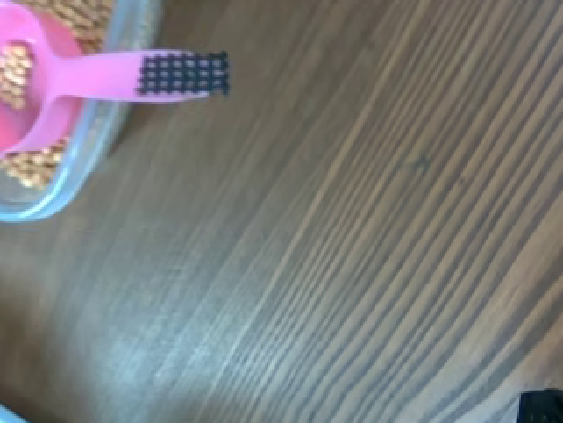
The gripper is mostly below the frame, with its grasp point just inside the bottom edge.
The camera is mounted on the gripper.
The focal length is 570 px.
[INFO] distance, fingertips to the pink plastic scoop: 170mm
